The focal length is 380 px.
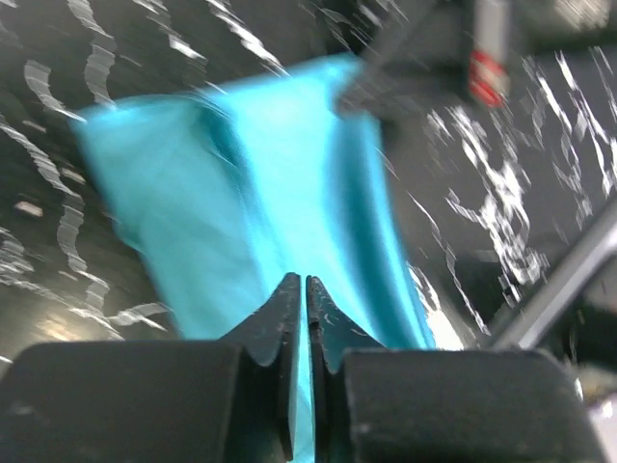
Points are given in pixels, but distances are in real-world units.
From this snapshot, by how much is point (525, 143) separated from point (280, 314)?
1.100ft

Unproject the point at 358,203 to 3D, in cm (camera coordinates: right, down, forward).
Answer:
(3.3, -2.2, 26.1)

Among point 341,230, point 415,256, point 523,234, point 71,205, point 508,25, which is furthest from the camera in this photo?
point 523,234

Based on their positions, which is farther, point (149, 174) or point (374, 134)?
point (374, 134)

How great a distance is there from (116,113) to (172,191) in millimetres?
51

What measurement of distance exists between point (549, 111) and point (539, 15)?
0.206 meters

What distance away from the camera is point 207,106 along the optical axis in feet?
0.734

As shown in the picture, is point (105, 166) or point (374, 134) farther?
point (374, 134)

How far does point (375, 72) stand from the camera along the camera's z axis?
8.93 inches

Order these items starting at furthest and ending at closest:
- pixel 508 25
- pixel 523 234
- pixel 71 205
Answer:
pixel 523 234 → pixel 71 205 → pixel 508 25

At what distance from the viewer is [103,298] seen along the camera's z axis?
0.696ft

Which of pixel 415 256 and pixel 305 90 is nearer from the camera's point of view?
pixel 305 90

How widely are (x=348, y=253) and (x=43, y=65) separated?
209 millimetres

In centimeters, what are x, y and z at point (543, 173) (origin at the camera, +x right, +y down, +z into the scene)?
(22.1, -5.9, 35.2)

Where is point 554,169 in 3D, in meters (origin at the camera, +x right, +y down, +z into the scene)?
(0.236, -0.063, 0.358)

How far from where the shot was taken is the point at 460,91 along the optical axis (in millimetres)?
210

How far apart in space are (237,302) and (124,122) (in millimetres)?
123

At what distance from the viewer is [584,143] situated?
0.374m

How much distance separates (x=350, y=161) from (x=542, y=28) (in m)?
0.125

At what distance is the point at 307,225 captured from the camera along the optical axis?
0.846ft

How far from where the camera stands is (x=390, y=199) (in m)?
0.285

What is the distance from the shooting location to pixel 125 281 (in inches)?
8.51

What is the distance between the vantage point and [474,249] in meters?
0.323
